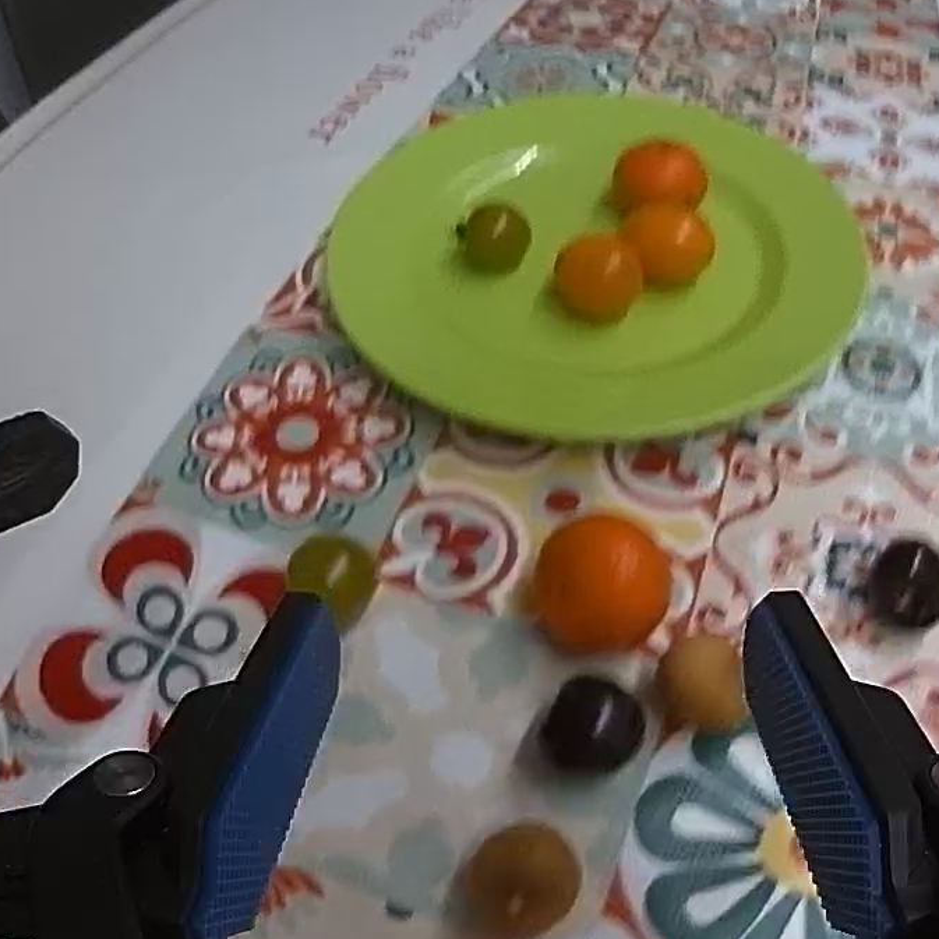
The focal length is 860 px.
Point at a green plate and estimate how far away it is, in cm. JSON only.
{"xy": [486, 349], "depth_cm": 31.4}
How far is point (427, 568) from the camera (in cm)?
26.4
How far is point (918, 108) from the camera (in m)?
0.454
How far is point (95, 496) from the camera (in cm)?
28.6
